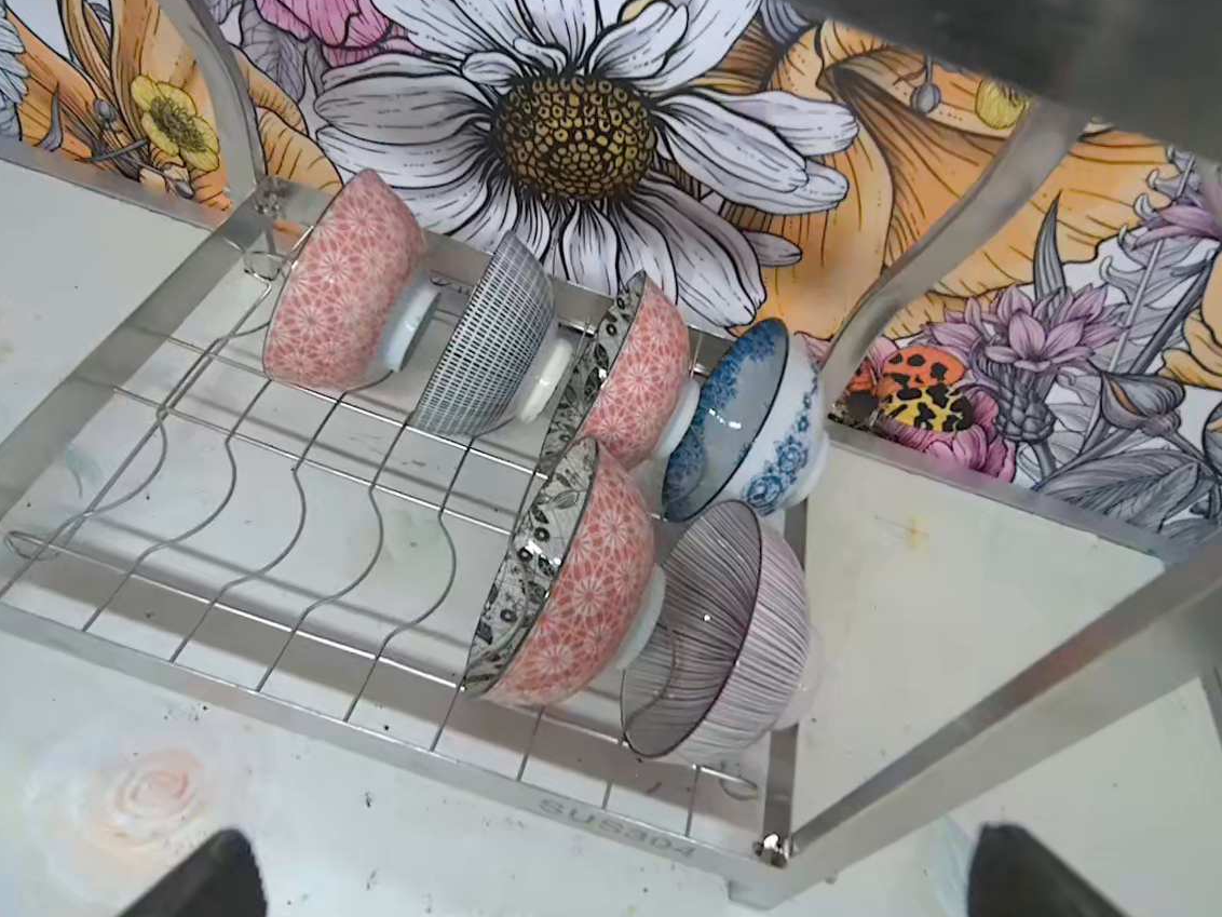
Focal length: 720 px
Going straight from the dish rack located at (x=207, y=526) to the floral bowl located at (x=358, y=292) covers 147 mm.
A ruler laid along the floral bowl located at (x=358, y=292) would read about 100 mm.
